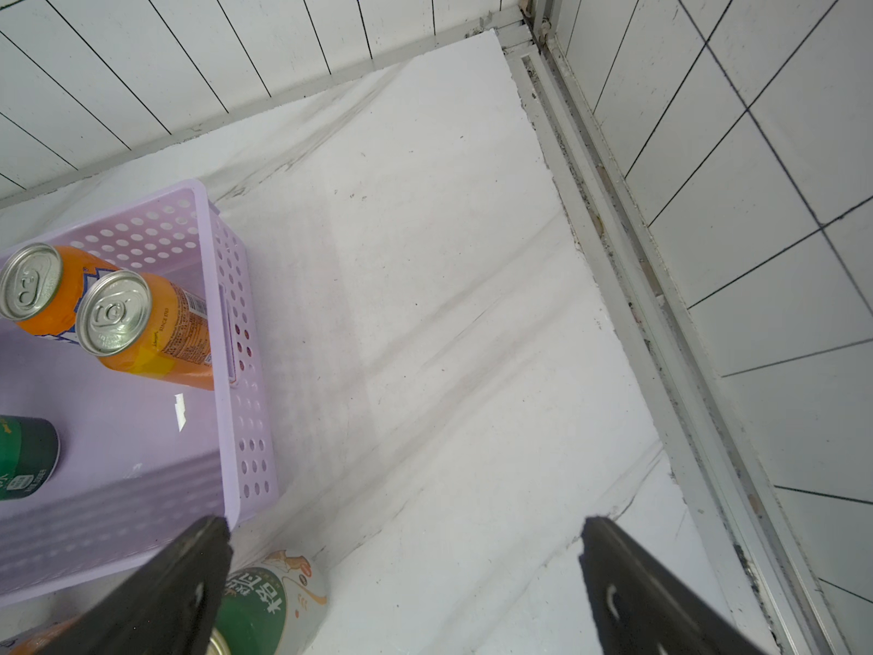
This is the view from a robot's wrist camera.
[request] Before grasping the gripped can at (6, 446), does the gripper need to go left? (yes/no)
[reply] Yes.
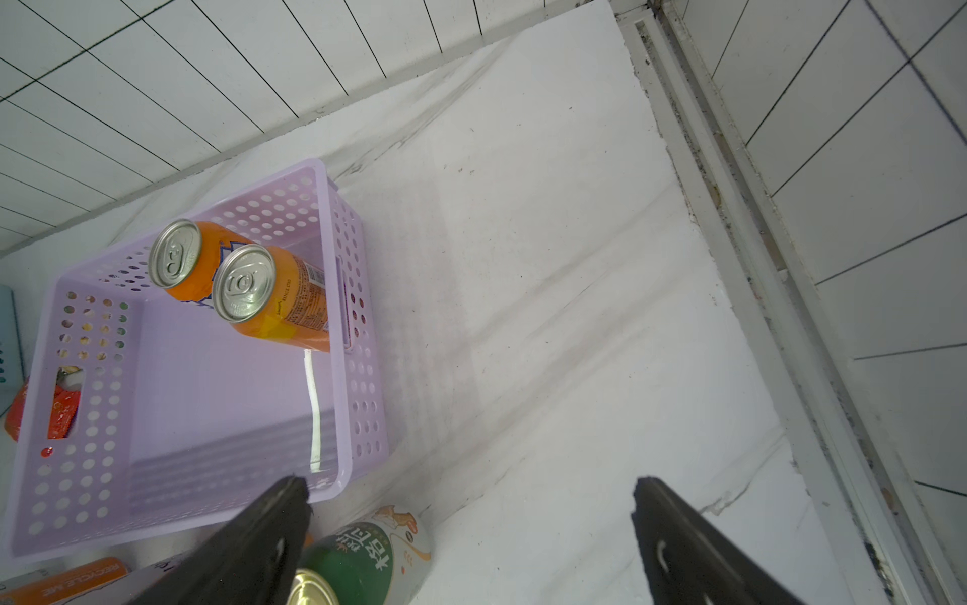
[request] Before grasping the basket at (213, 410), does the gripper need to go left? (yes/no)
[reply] Yes.
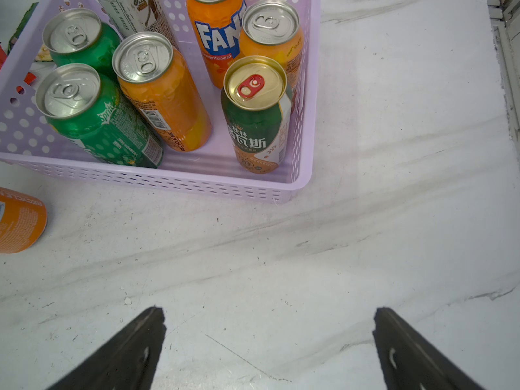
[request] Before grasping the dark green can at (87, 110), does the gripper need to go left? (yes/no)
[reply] Yes.
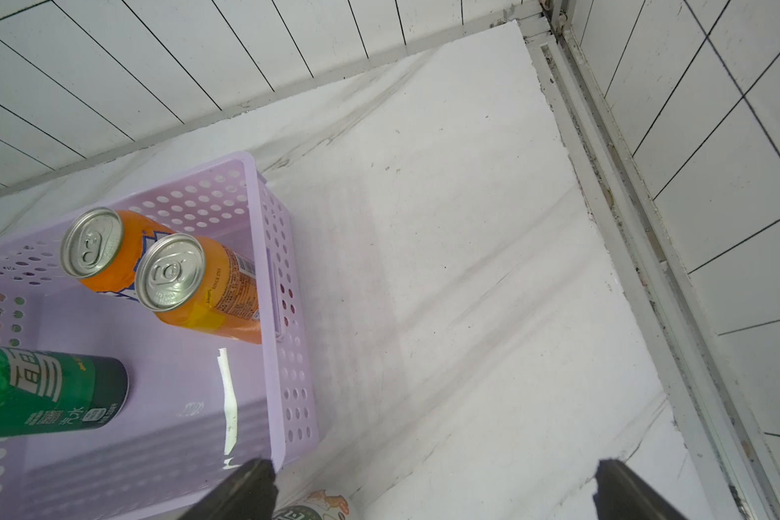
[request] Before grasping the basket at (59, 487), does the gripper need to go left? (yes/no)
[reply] Yes.
